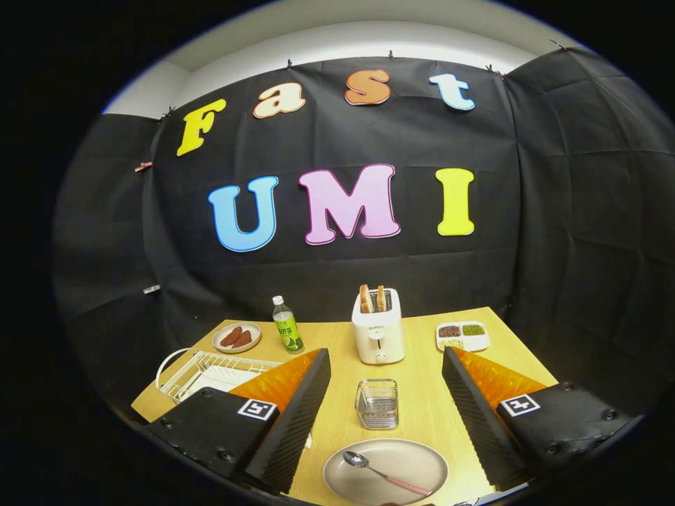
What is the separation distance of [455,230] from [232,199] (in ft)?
2.919

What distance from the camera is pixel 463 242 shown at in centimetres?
79.7

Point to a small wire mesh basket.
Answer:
[377,404]

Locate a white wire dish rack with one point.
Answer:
(209, 372)

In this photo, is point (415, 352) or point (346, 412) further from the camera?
point (415, 352)

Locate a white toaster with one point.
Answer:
(378, 327)

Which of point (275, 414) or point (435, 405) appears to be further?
point (435, 405)

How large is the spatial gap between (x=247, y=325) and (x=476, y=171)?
3.750 feet

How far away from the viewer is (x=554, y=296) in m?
0.622

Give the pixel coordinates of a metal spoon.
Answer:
(382, 473)

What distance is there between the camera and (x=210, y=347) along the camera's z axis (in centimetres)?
69.8

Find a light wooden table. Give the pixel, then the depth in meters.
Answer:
(425, 400), 0.373 meters

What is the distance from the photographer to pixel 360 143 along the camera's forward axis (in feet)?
2.517

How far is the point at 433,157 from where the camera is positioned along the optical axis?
750 mm

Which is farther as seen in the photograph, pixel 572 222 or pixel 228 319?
pixel 228 319

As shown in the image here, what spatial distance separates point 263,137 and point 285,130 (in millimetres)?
98

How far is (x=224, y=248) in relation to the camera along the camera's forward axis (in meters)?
0.885

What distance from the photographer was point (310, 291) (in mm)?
882

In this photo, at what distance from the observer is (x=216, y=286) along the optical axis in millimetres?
927

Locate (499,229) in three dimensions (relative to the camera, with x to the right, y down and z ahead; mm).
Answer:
(655, -122, 772)

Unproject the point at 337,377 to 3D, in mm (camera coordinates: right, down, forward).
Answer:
(-19, 367, 521)

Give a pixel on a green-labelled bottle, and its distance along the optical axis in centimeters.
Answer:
(287,325), 62.5 centimeters

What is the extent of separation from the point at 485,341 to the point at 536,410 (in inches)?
23.94
